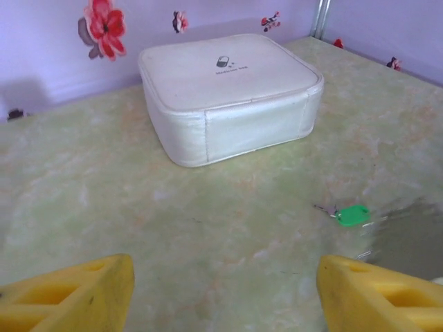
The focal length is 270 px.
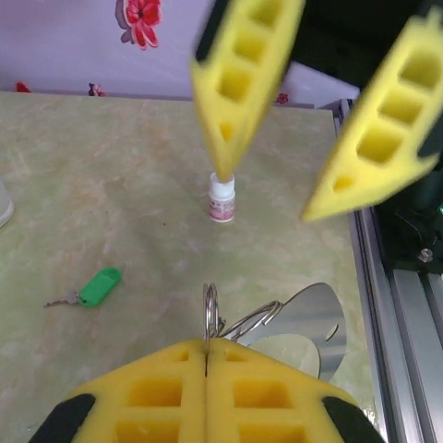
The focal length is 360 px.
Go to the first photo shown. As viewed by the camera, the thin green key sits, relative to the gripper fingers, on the right.
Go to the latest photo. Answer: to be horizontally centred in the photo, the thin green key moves right.
